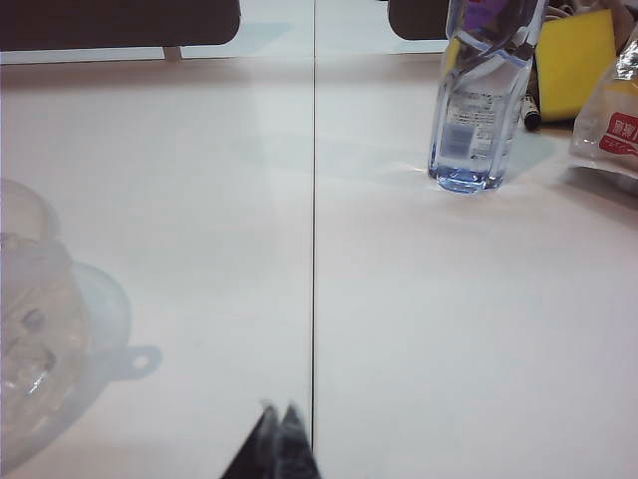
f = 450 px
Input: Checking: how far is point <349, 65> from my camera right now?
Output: 0.612 m
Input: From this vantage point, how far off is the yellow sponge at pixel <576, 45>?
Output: 0.436 m
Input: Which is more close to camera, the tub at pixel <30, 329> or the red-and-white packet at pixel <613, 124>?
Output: the tub
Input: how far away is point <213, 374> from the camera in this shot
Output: 0.238 m
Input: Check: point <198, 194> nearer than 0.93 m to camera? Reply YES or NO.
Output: YES
